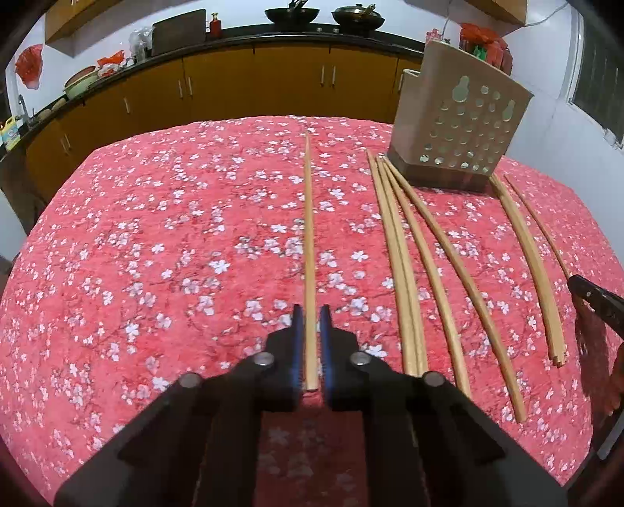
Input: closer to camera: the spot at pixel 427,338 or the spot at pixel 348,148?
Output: The spot at pixel 427,338
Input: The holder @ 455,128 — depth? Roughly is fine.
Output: Approximately 163 mm
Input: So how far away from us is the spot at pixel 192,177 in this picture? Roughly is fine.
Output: Approximately 204 mm
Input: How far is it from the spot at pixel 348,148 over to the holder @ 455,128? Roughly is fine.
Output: Approximately 121 mm
